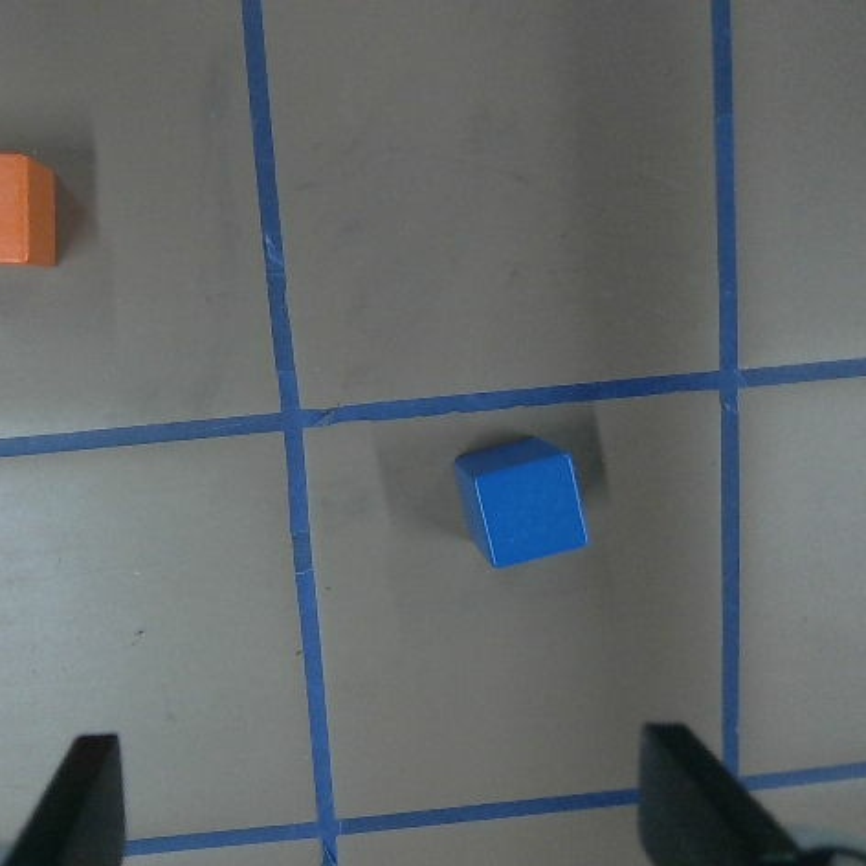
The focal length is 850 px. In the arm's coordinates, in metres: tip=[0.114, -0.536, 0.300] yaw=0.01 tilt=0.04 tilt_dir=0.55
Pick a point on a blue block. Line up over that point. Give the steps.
Blue block: at (518, 487)
Where the gripper would land: (317, 497)
Gap right in the image ≈ 0.096 m
Gap up in the image ≈ 0.010 m
Image right, in the arm's axes = (cos(yaw), sin(yaw)) = (cos(0.01), sin(0.01)) = (1.000, 0.010)
Image up, in the arm's axes = (-sin(yaw), cos(yaw)) = (-0.010, 1.000)
Move = gap right × image right + gap up × image up = 0.096 × (1.000, 0.010) + 0.010 × (-0.010, 1.000) = (0.096, 0.011) m
Goal = tip + move = (0.114, -0.536) + (0.096, 0.011) = (0.210, -0.525) m
Distance to move = √(0.096² + 0.011²) = 0.097 m
Already lined up (within 0.02 m)? 0.097 ≥ 0.02, so no
